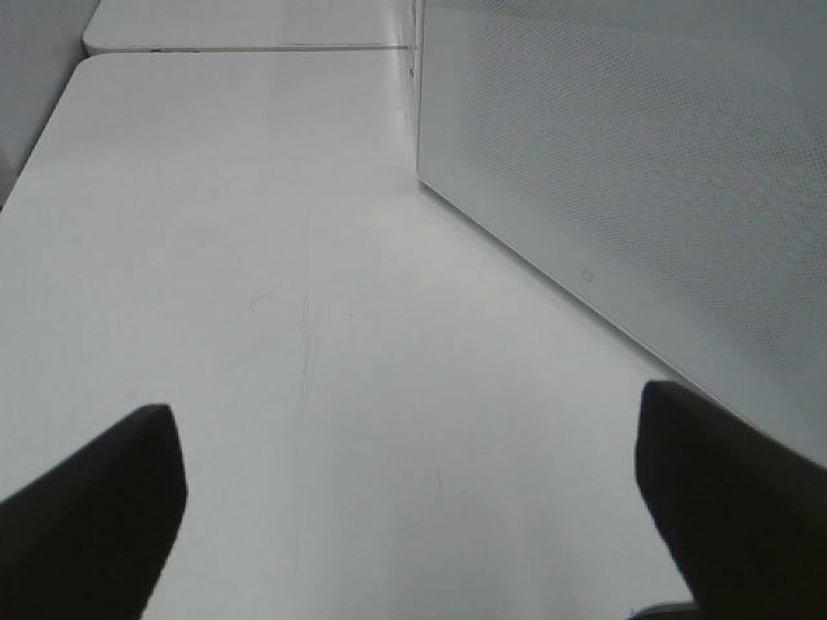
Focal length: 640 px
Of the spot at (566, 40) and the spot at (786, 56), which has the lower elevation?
spot at (566, 40)
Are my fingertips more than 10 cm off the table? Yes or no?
Yes
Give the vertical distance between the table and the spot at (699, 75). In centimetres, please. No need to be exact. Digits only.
19
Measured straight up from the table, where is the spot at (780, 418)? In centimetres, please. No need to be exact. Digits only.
2
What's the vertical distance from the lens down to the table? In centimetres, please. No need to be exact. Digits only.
35
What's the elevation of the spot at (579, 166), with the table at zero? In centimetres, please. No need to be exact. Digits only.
11
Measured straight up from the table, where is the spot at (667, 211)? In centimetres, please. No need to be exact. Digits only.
11
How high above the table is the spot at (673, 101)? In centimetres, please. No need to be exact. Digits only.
17
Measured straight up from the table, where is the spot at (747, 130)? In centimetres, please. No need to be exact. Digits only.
18
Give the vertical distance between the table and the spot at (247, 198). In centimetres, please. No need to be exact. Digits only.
0
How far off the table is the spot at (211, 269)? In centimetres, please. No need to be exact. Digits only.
0
